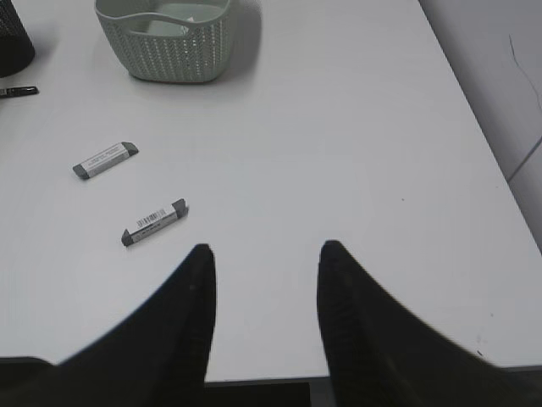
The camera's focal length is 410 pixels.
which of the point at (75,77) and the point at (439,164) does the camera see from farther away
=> The point at (75,77)
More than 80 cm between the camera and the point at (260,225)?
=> No
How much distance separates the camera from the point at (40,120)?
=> ~46.5 cm
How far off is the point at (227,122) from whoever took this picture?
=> ~47.1 cm
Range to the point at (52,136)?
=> ~45.2 cm
